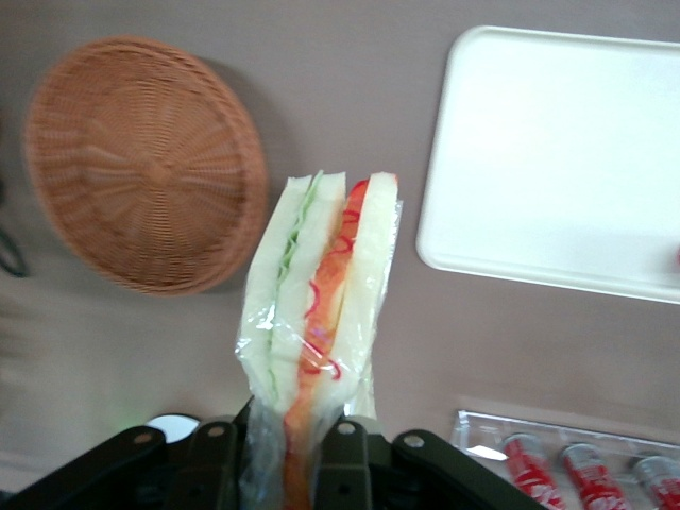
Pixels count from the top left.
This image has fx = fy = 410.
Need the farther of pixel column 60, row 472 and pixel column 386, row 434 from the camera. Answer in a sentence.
Between pixel column 60, row 472 and pixel column 386, row 434, the object deeper in the scene is pixel column 386, row 434.
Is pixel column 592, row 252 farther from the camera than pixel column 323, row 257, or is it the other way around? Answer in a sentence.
Of the pair pixel column 592, row 252 and pixel column 323, row 257, the one farther out is pixel column 592, row 252.
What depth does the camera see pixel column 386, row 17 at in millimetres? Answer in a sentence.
Pixel column 386, row 17 appears at a camera distance of 433mm.
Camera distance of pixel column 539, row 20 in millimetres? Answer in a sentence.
The camera sees pixel column 539, row 20 at a depth of 416mm.
